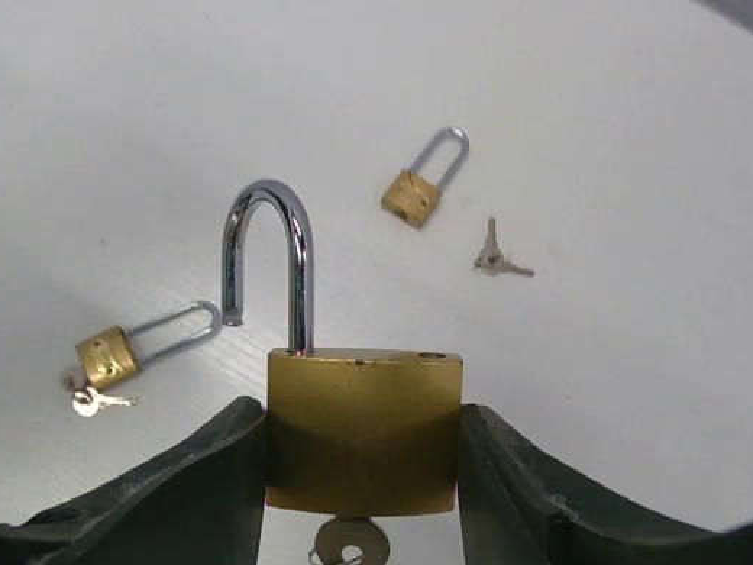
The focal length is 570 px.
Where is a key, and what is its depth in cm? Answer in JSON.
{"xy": [348, 548], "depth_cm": 15.1}
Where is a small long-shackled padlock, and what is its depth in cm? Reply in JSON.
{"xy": [423, 181], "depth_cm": 35.8}
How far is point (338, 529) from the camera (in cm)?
14.6
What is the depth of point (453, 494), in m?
0.144
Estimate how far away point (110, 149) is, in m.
0.361
